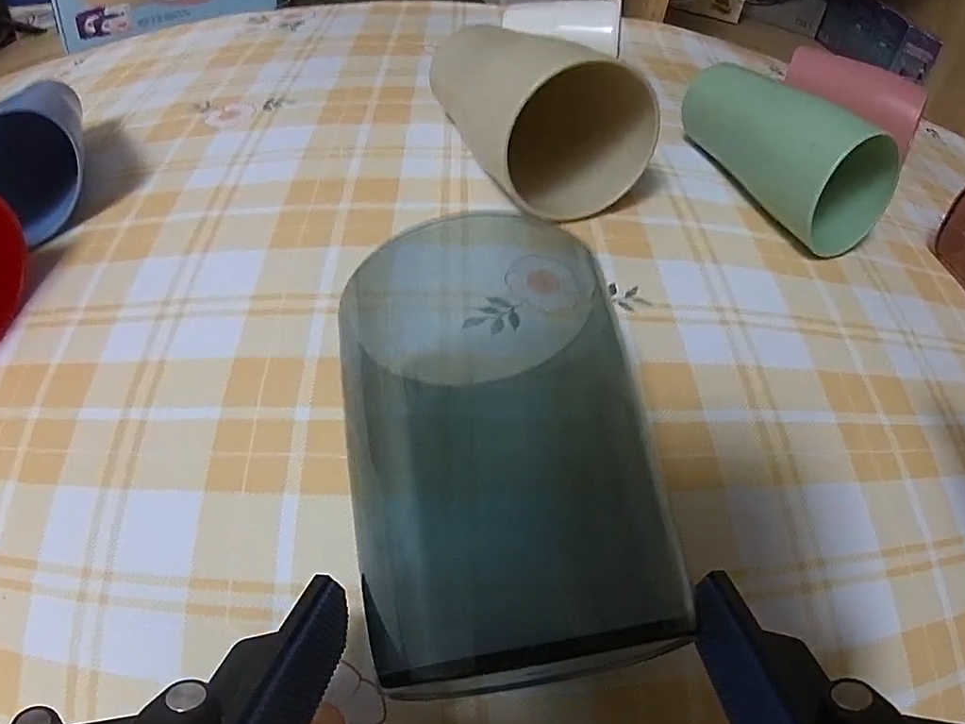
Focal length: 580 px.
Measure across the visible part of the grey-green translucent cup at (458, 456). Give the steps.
Physical size ≈ 5.8 cm
Edge pixels: (351, 476), (644, 422)
Size in pixels = √((644 - 351)² + (476 - 422)²) = 298 px
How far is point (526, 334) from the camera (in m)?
0.11
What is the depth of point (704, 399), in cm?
18.9
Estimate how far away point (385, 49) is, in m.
0.33
